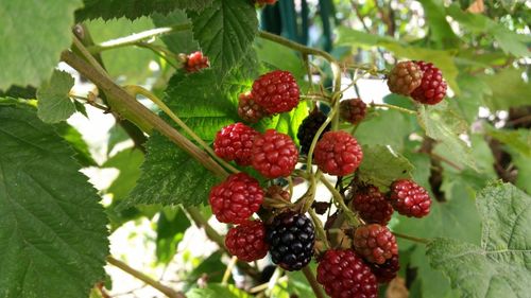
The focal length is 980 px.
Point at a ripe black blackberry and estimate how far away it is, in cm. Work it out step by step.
Location: (291, 241)
Endpoints: (290, 211), (292, 270)
Apparent size = sqrt((292 - 290)^2 + (270 - 211)^2) = 59 px
Real size: about 1.8 cm
Depth = focal length * real size / apparent size = 980 * 1.8 / 59 = 29.9 cm
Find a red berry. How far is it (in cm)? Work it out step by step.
Location: (236, 198)
Endpoints: (213, 213), (258, 183)
Apparent size = sqrt((258 - 213)^2 + (213 - 183)^2) = 54 px
Real size: about 1.6 cm
Depth = focal length * real size / apparent size = 980 * 1.6 / 54 = 29.0 cm
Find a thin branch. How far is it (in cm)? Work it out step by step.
Location: (139, 110)
Endpoints: (63, 53), (224, 176)
Apparent size = sqrt((224 - 63)^2 + (176 - 53)^2) = 203 px
Real size: about 6.4 cm
Depth = focal length * real size / apparent size = 980 * 6.4 / 203 = 30.9 cm
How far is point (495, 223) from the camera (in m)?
0.338
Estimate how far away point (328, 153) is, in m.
0.306
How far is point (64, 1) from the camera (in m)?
0.243
